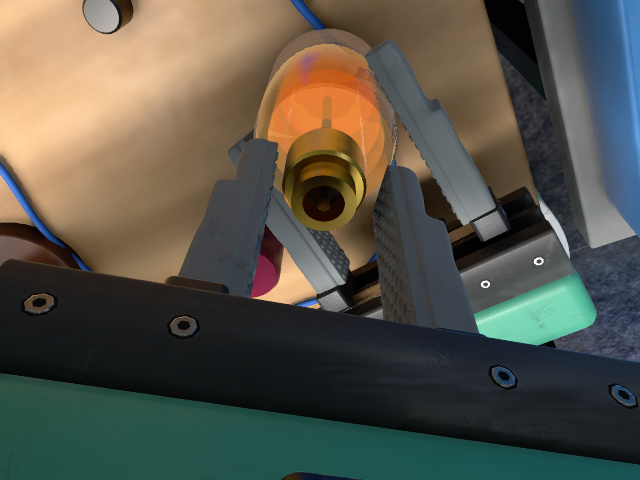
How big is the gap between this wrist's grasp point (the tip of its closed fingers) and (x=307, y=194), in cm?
1.4

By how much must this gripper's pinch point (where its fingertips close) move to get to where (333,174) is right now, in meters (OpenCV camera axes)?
(0.001, 0.002, -0.022)

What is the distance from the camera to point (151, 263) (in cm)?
29.6

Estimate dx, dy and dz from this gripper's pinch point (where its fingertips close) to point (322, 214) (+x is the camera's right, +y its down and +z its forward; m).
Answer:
(-0.002, 0.013, -0.010)

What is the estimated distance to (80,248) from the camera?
290mm

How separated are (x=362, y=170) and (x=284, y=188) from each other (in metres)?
0.025

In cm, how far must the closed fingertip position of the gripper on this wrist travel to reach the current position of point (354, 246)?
12.4

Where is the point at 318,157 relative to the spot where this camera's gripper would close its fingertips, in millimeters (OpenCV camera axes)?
(-3, -4, -17)

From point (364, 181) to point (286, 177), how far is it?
0.025m

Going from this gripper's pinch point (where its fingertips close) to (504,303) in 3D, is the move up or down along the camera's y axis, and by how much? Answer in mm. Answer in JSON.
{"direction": "down", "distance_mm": 46}

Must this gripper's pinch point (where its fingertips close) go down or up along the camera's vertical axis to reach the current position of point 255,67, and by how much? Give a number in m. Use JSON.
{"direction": "up", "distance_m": 0.059}

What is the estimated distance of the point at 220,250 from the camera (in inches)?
4.17

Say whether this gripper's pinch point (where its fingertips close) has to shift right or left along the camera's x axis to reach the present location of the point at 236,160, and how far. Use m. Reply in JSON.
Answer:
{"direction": "left", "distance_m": 0.036}

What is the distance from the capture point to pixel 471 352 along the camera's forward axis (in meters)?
0.079

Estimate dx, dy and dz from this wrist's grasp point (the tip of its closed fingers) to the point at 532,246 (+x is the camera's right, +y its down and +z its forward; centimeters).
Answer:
(7.5, 2.3, 1.1)

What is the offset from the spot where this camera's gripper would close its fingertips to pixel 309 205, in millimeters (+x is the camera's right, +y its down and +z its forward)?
(-6, 10, -10)

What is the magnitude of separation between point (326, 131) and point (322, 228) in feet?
0.105

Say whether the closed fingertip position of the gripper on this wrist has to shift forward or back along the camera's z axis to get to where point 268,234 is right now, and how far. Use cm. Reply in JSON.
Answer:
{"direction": "forward", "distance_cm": 7.5}

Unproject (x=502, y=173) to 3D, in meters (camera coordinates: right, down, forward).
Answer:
(0.096, -0.035, 0.252)

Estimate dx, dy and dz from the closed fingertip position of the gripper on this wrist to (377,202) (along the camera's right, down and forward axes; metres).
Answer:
(0.017, 0.008, -0.002)
